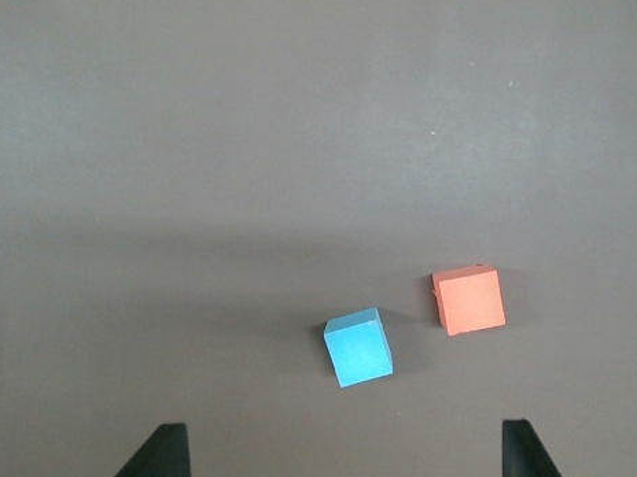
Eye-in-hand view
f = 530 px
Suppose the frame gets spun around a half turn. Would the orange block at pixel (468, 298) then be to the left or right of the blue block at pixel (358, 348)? Left.
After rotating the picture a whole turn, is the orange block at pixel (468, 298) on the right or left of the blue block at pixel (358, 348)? Right.
